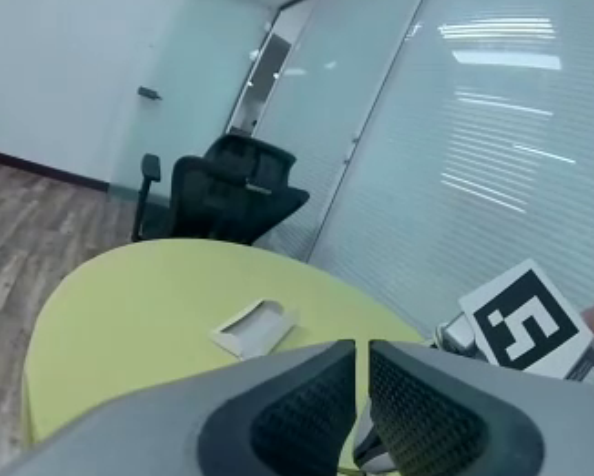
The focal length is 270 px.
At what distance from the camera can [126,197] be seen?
2.407 m

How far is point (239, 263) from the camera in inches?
28.56

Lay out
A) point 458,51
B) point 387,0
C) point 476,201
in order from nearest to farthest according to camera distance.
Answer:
point 476,201 < point 458,51 < point 387,0

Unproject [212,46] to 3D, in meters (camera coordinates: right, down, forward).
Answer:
(-0.876, -1.762, 2.263)

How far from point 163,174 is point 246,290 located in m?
2.269

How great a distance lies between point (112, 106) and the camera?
2090 mm

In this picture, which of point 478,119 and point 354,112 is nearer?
point 478,119

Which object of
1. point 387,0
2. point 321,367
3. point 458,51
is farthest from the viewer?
point 387,0

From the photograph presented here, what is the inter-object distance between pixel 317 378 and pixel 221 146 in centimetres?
93.5

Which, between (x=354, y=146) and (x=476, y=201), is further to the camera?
(x=354, y=146)

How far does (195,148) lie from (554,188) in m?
2.725

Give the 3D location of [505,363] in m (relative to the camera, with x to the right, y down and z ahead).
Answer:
(0.118, 0.079, 0.127)

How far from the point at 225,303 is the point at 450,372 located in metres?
0.519

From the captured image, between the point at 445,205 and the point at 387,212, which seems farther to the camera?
the point at 387,212

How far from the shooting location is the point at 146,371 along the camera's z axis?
345 millimetres

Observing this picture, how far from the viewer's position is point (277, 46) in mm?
2457

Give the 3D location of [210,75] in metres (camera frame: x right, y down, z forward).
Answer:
(-0.875, -1.497, 2.364)

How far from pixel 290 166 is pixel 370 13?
986 mm

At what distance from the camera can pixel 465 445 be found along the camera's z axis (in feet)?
0.171

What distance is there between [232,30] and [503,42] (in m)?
2.561

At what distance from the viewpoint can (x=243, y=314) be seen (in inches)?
19.99

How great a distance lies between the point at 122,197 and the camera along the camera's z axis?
2.398 metres

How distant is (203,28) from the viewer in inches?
84.86
